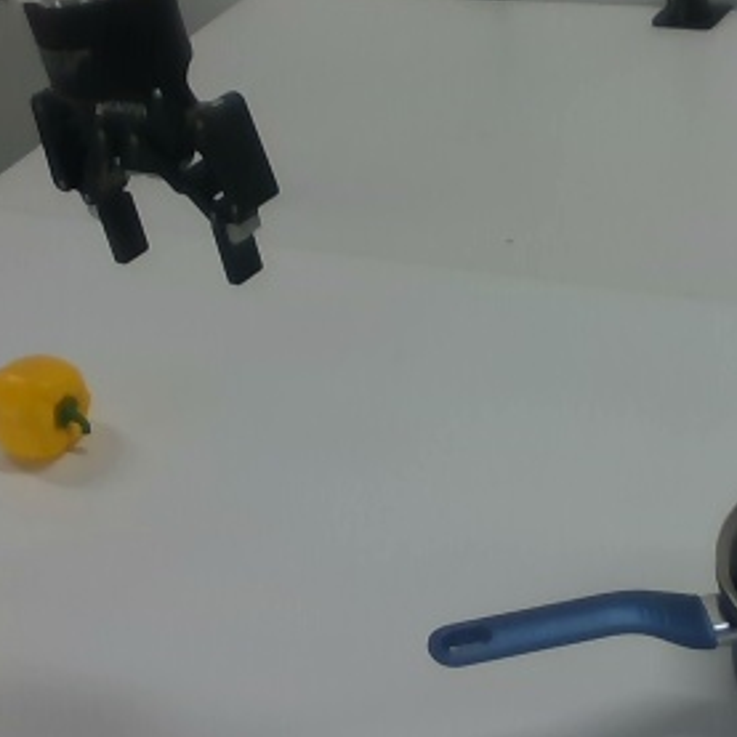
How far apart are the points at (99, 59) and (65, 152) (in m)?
0.108
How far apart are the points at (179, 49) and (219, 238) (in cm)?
10.0
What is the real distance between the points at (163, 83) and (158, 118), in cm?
2.0
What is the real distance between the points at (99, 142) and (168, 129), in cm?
5.0
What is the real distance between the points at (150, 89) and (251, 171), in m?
0.066
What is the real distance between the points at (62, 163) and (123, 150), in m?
0.058
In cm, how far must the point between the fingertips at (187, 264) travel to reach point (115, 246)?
4.6
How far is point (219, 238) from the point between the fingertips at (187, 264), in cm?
5.6
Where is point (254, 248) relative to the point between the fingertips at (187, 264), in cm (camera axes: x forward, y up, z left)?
-4.1, 0.6, -4.2
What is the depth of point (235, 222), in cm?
84.4
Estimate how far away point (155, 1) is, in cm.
80.7
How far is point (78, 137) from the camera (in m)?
0.901
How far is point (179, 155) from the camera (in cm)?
84.2
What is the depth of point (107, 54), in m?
0.801
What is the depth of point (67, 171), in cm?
90.2
